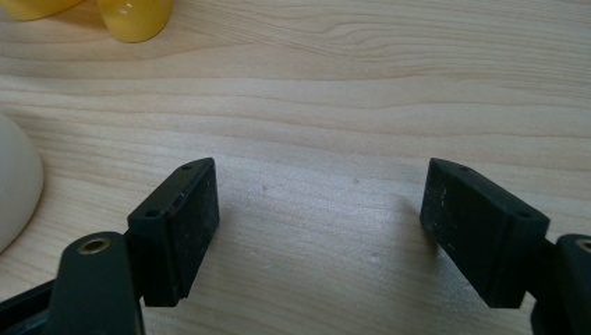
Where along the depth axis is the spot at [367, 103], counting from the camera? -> 129 mm
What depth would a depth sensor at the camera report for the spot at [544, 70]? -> 138 mm
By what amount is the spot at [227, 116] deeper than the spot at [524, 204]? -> 60 mm
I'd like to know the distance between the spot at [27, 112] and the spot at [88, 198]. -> 55 mm
